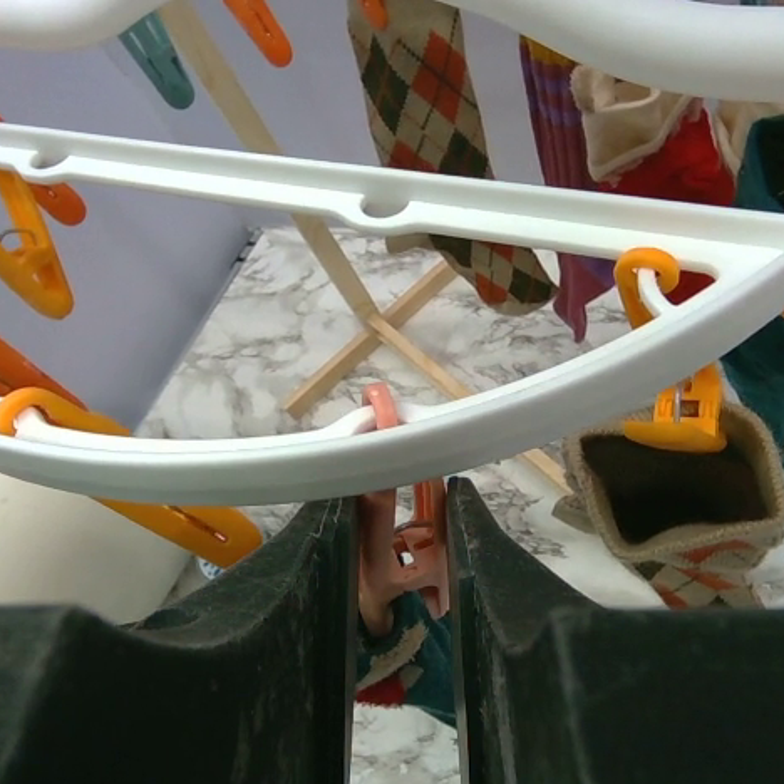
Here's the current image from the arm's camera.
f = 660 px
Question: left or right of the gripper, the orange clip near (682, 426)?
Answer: right

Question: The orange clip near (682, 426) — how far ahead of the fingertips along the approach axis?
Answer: approximately 0.7 in

